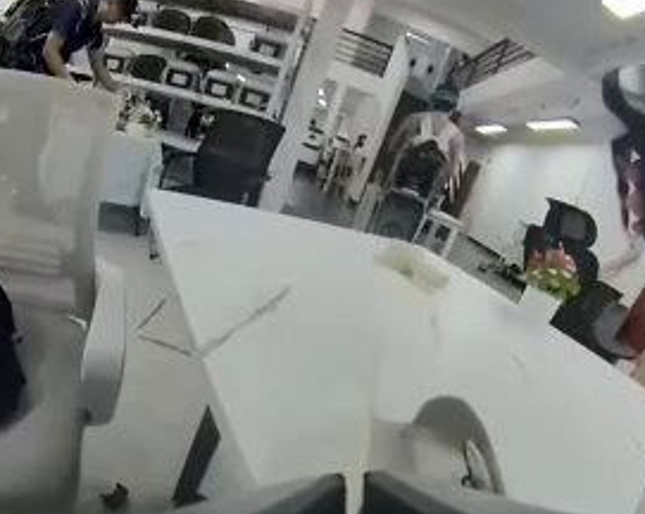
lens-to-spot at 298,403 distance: 21.3 cm
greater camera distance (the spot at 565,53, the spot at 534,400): the spot at 565,53
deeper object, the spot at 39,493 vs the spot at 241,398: the spot at 39,493
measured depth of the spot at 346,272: 51.4 cm
